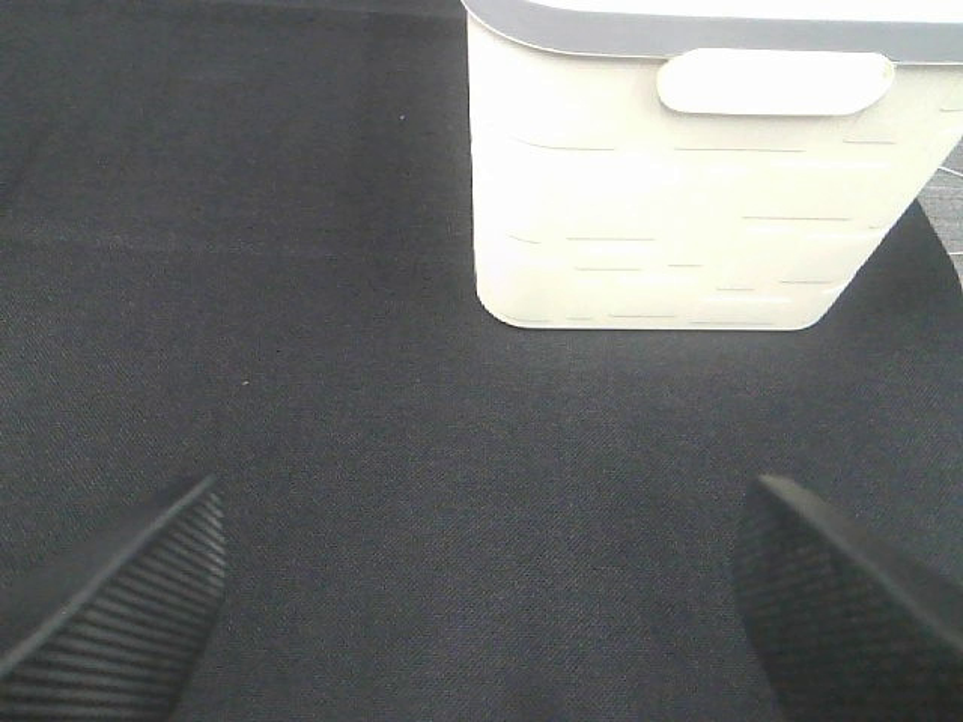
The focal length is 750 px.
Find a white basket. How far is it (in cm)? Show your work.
Position in the image: (646, 211)
Opposite edges: (473, 165), (938, 165)
Apparent size = 938 - 473 = 465 px
True size ≈ 20.6 cm
Depth = focal length * true size / apparent size = 750 * 20.6 / 465 = 33.2 cm
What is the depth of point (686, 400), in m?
0.424
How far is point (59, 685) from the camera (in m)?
0.073
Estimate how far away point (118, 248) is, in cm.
46.9
